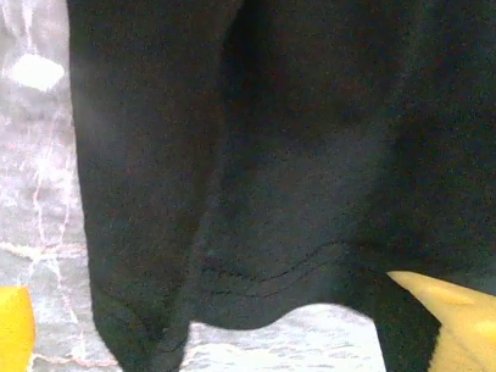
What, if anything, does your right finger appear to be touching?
The dark cloth.
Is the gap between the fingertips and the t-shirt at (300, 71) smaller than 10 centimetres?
Yes
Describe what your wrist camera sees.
A large piece of black or very dark fabric, with stitching along its hem, fills most of the view. It lies over a pale grey, marble-like surface with light veins. Parts of yellow gripper fingers show at the lower left and lower right.
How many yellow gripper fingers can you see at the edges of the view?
Two.
